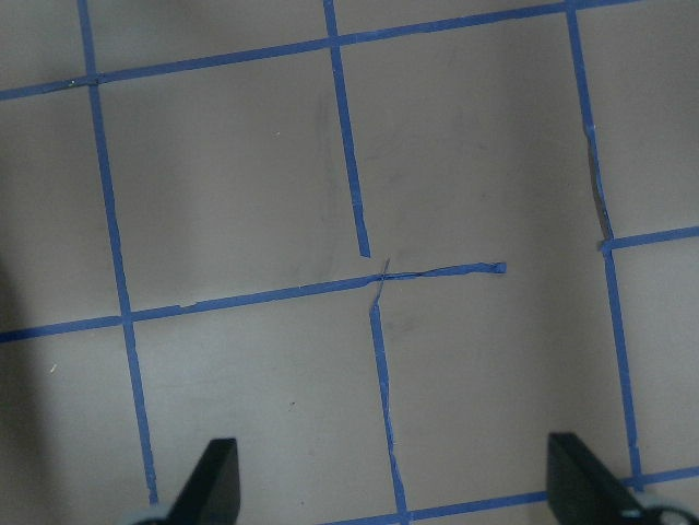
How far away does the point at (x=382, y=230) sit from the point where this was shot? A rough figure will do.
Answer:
Roughly 50 centimetres.
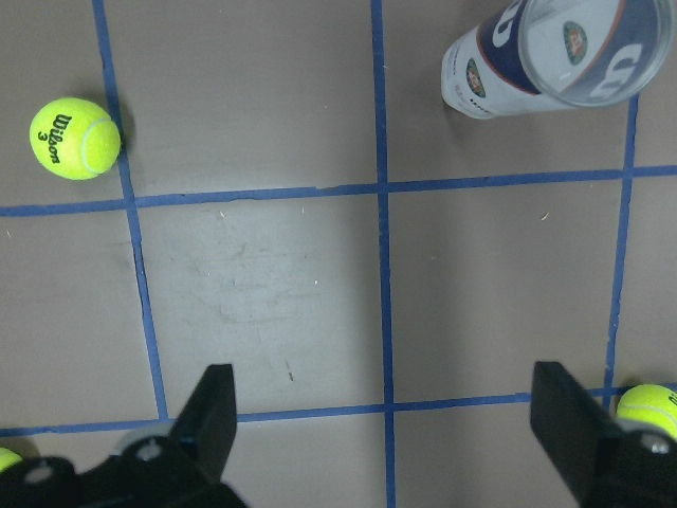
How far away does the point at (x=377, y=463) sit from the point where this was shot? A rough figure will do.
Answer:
Roughly 55 centimetres.
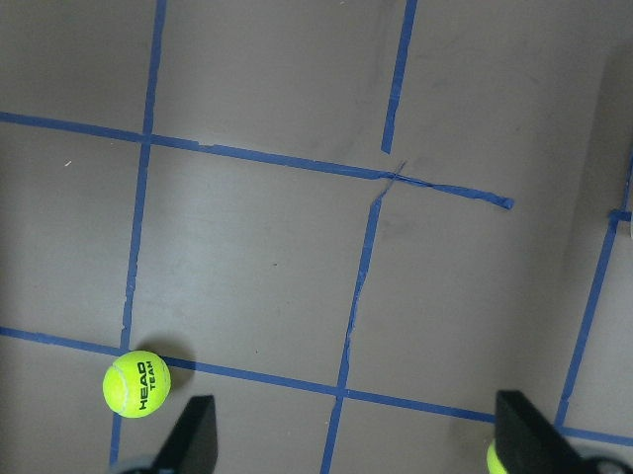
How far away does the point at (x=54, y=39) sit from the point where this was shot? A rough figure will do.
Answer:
Roughly 46 centimetres.
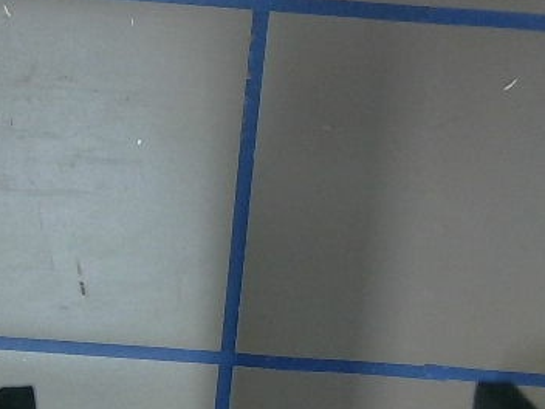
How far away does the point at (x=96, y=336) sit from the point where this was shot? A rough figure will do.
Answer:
Roughly 49 centimetres.
